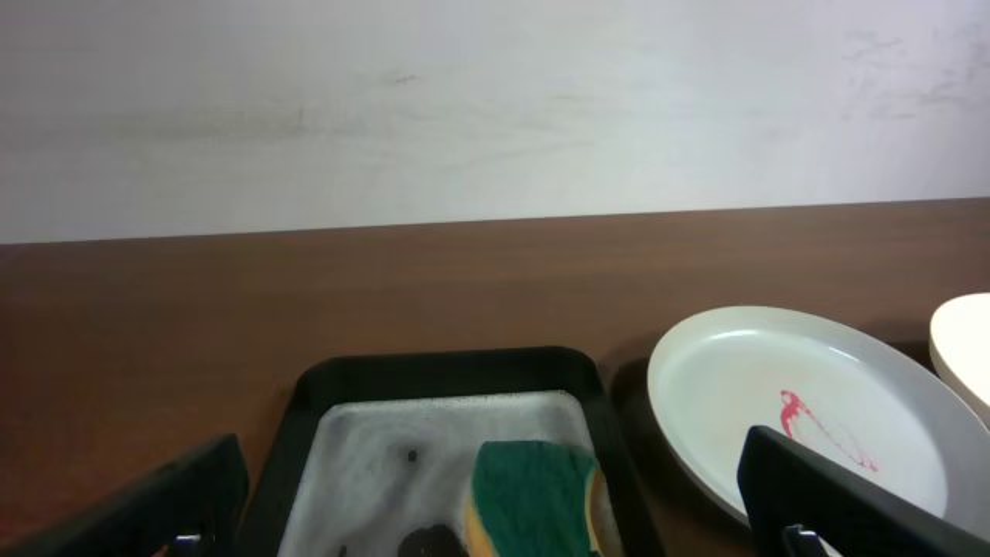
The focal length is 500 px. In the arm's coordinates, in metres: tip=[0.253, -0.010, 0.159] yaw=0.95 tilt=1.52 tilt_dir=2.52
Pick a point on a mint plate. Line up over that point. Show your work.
Mint plate: at (805, 409)
Going straight down, the gripper lands: below the picture
Error right in the picture ≈ 0.201 m
Error up in the picture ≈ 0.176 m
Picture right, in the arm's axes = (cos(yaw), sin(yaw)) = (cos(0.95), sin(0.95)) = (0.582, 0.813)
Picture up, in the arm's axes = (-sin(yaw), cos(yaw)) = (-0.813, 0.582)
Move = error right * picture right + error up * picture up = 0.201 * (0.582, 0.813) + 0.176 * (-0.813, 0.582) = (-0.026, 0.266) m
Target = tip + move = (0.253, -0.010) + (-0.026, 0.266) = (0.227, 0.256) m
Length of the move = sqrt((-0.026)^2 + 0.266^2) = 0.267 m
Lined up to begin with (within 0.02 m)? 0.267 >= 0.02, so no
